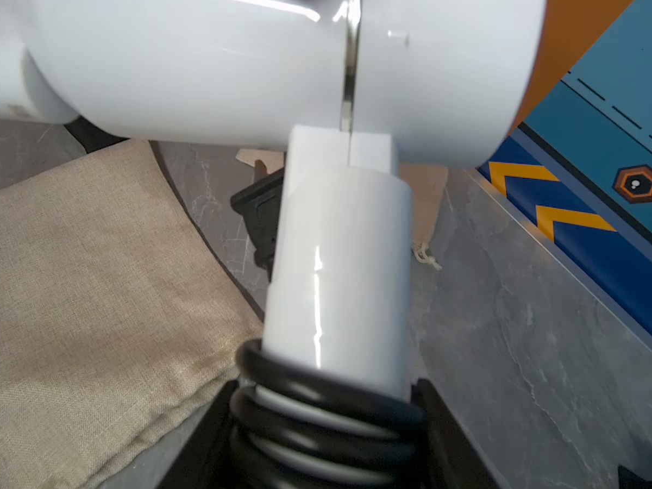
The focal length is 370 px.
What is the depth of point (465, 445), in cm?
7.0
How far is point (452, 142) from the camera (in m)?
0.09
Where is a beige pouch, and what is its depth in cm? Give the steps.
Position in the image: (70, 313)
Endpoints: (15, 185), (123, 467)
Apparent span = √((123 - 15)² + (467 - 185)²) = 302 px
Physical span ≈ 24.4 cm
Distance from the camera = focal length · physical span / apparent span = 370 · 24.4 / 302 = 29.9 cm
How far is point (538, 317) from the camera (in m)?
0.41
